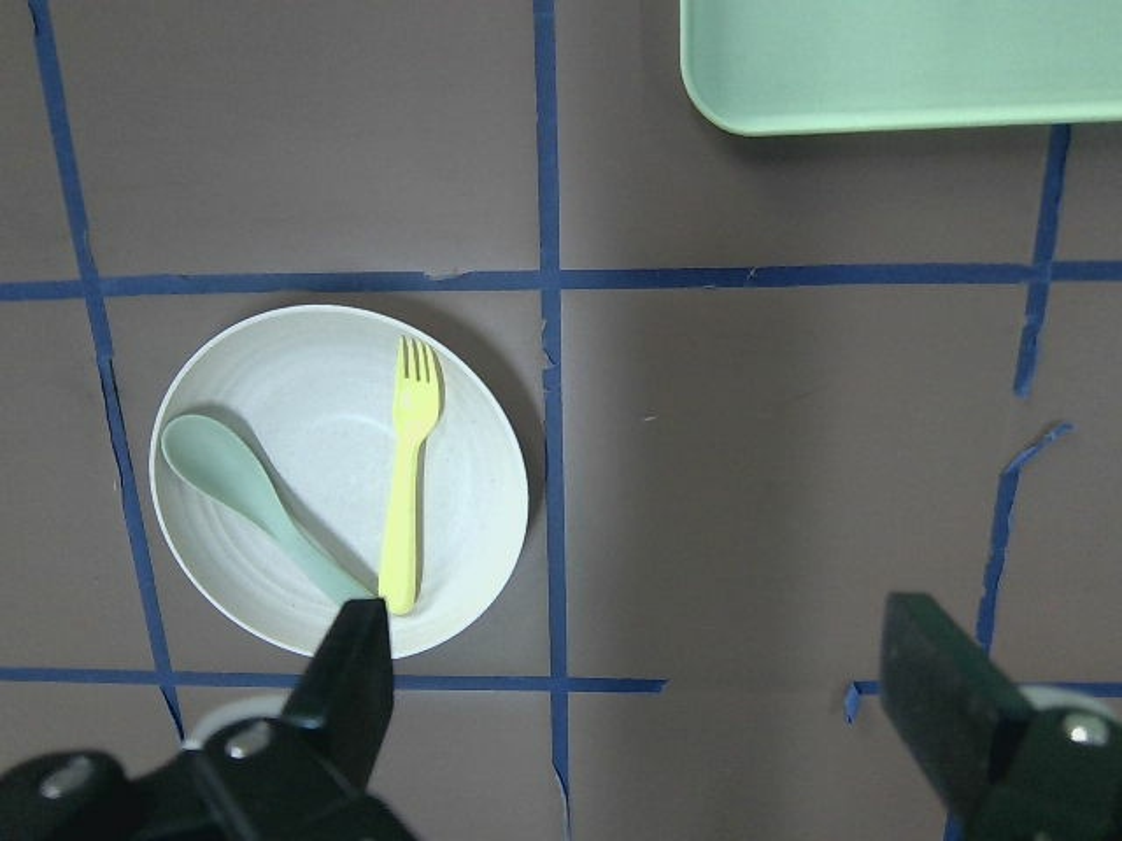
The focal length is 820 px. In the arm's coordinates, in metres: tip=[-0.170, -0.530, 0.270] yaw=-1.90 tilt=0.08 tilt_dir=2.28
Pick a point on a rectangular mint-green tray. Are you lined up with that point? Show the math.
Rectangular mint-green tray: pixel (768, 65)
Where the gripper would land: (631, 349)
Offset right in the picture ≈ 0.061 m
Offset up in the picture ≈ 0.132 m
Picture right, in the arm's axes = (cos(yaw), sin(yaw)) = (cos(-1.90), sin(-1.90)) = (-0.323, -0.946)
Picture up, in the arm's axes = (-sin(yaw), cos(yaw)) = (0.946, -0.323)
Move = offset right × picture right + offset up × picture up = 0.061 × (-0.323, -0.946) + 0.132 × (0.946, -0.323) = (0.105, -0.100) m
New position = tip + move = (-0.170, -0.530) + (0.105, -0.100) = (-0.065, -0.630) m
Distance to move = √(0.105² + (-0.100)²) = 0.145 m
Lined up (within 0.02 m)? 0.145 ≥ 0.02, so no
